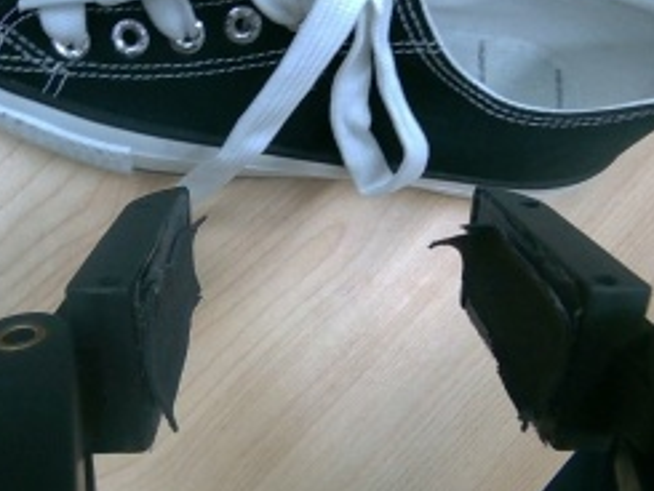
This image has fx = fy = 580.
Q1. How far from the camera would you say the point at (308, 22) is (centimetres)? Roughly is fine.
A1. 14 centimetres

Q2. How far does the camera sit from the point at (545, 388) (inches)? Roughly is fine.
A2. 3 inches

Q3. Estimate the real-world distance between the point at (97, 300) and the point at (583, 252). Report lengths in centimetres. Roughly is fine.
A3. 7 centimetres

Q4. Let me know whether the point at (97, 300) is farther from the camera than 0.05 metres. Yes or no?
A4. yes

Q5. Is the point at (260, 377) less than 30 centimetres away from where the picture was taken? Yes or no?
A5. yes

